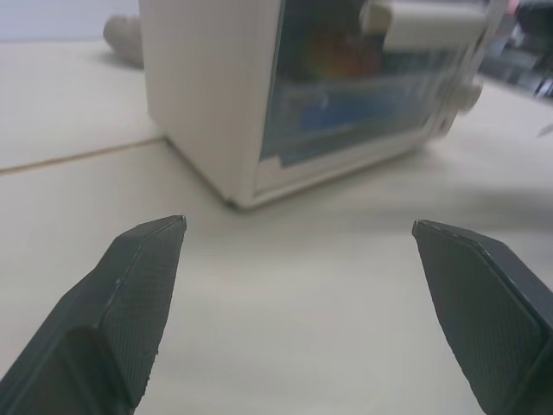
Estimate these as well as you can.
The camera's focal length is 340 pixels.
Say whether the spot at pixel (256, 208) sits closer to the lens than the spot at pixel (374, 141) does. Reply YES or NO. YES
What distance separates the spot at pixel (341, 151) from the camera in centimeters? About 29.0 cm
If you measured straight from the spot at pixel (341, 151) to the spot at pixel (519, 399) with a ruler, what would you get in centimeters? About 24.5 cm
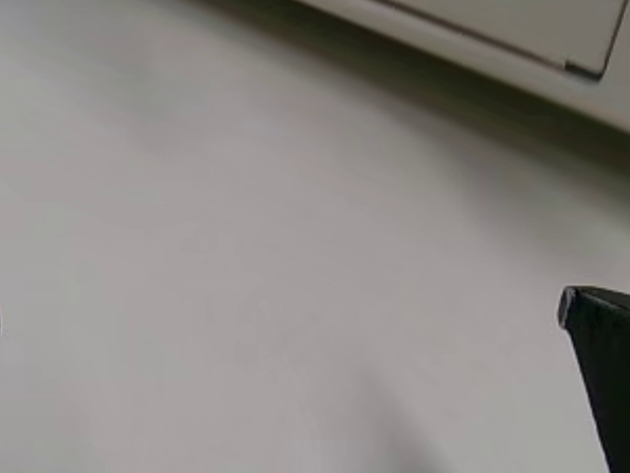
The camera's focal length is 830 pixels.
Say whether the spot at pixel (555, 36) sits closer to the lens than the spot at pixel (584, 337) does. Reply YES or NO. NO
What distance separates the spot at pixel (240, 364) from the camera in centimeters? About 16.2 cm
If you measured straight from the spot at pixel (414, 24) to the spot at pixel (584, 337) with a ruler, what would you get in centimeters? About 17.4 cm
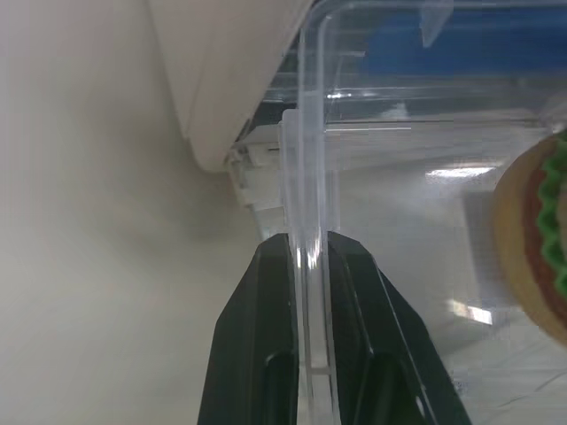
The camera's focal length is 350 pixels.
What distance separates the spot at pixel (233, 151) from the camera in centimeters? About 17.4 cm
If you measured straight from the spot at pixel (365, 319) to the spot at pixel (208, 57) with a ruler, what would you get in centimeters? About 10.2 cm
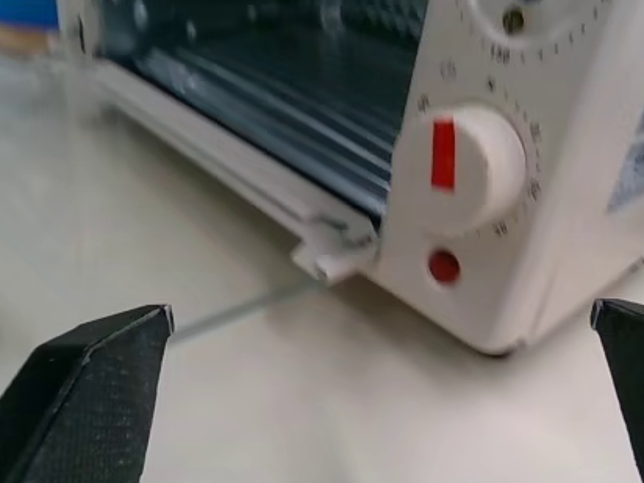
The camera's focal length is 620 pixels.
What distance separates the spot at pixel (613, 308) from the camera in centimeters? About 9.7 cm
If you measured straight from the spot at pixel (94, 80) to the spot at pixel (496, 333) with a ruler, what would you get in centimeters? About 26.1 cm
